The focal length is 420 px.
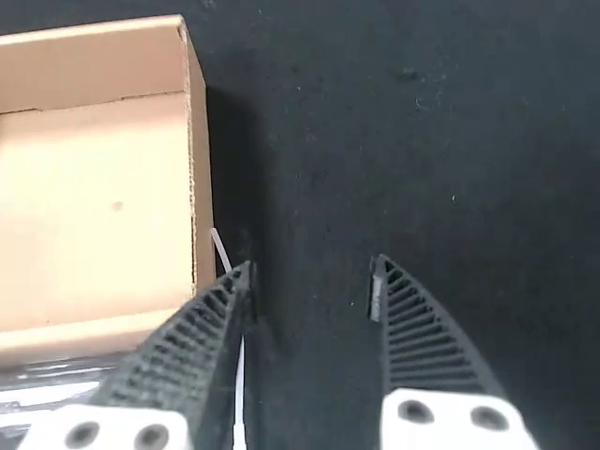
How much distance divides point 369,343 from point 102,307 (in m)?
0.126

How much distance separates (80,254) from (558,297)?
8.96 inches

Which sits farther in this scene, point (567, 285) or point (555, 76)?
point (555, 76)

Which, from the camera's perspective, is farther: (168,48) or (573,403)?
(168,48)

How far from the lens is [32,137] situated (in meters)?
0.240

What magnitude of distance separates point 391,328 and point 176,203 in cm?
14.9

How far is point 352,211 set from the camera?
0.214 metres

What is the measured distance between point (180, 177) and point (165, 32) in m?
0.070

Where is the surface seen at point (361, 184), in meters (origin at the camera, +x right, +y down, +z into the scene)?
(0.034, -0.019, 0.220)

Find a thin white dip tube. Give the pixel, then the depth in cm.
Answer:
(223, 254), 20.5 cm

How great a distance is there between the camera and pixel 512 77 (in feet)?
0.779

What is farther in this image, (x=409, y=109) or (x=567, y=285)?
(x=409, y=109)

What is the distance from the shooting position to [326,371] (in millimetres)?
187

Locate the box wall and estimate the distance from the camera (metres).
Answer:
(198, 169), 0.194 metres

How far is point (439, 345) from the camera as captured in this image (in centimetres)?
9.5

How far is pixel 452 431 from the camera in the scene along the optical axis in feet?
0.243

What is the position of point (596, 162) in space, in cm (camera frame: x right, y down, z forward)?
(15.2, -2.9, 21.5)

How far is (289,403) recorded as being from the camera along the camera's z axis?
7.22 inches

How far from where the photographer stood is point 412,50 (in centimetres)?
24.9
